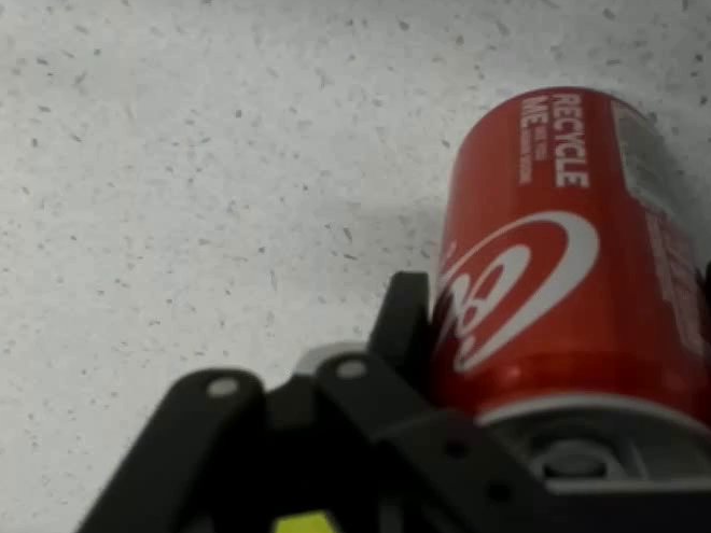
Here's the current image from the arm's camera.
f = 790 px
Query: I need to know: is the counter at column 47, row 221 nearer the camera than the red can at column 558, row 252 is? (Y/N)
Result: N.
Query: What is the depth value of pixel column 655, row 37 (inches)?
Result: 7.1 in from the camera.
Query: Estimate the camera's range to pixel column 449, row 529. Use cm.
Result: I'd say 8.4 cm.
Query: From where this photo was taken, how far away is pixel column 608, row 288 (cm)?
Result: Maybe 13.3 cm.
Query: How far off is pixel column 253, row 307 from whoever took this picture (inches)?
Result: 10.5 in, roughly.
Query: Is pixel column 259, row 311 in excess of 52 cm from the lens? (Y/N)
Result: N.
